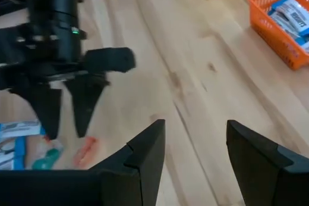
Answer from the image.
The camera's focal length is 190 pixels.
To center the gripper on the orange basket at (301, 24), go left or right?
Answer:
right
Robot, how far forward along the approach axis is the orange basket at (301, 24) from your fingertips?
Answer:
roughly 24.0 centimeters
